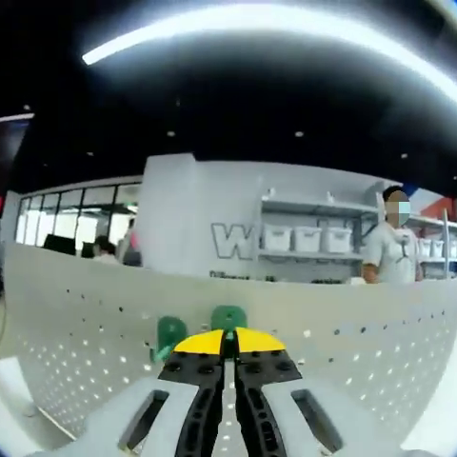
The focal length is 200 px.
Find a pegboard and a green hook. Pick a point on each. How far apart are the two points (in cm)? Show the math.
Pegboard: pixel (349, 333), depth ≈ 12.7 cm
Green hook: pixel (228, 319), depth ≈ 13.0 cm
Difference in the image plane ≈ 10.0 cm
Depth difference = 13.0 − 12.7 = 0.3 cm
Straight-line distance = √(difference in the image plane² + depth difference²) = √(10.0² + 0.3²) = 10.0 cm
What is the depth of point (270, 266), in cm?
244.6
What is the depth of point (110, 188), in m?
3.49
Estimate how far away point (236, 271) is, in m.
2.59
